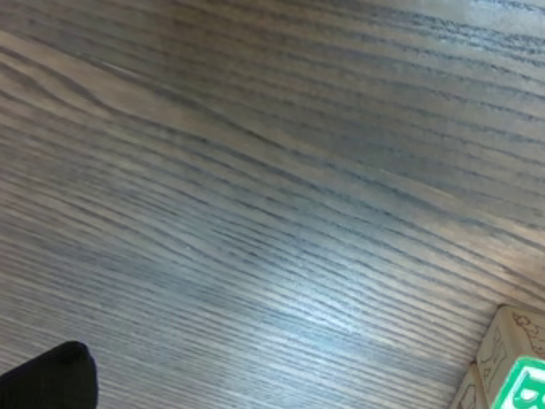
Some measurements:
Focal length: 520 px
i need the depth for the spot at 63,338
9.6 in.
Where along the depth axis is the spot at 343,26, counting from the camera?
6.5 in.
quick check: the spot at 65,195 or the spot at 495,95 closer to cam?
The spot at 495,95.
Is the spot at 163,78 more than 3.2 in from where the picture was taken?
Yes.
